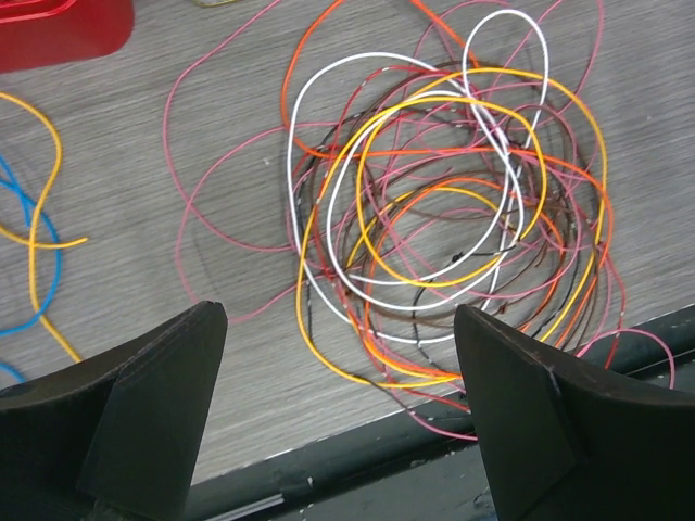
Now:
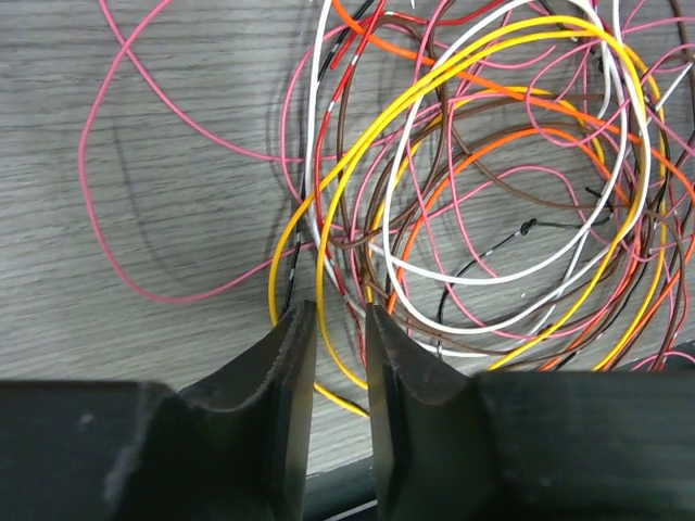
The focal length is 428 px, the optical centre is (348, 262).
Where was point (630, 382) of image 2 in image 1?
on the gripper
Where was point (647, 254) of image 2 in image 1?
[557, 262]
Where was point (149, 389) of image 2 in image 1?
on the gripper
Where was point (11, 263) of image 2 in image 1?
[145, 322]
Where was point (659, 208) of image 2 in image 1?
[557, 227]
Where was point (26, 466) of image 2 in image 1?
on the gripper
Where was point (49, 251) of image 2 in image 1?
[161, 314]
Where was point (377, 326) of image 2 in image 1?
on the gripper
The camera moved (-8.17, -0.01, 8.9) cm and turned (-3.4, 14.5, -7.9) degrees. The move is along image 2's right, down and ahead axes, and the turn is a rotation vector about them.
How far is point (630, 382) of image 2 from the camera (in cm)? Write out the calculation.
In image 1: it moves with the camera, so can't triangulate
Depth ≈ 3.4 cm
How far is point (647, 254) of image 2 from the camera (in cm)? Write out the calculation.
In image 1: (557, 262)
Lens distortion: small
With the camera's turn undone = (557, 262) rotated by (3.4, -14.5, 7.9) degrees = (435, 257)
Disparity in x = 435 - 647 = -212 px
Pixels from centre = 435 - 348 = 87 px
Depth = (focal length × move right - pixels from centre × move ahead) / disparity = (428 × (-8.17) - 87 × 8.9) / (-212) = (-3496.76 - 774.3) / (-212) = -4271.06 / (-212) = 20.1 cm
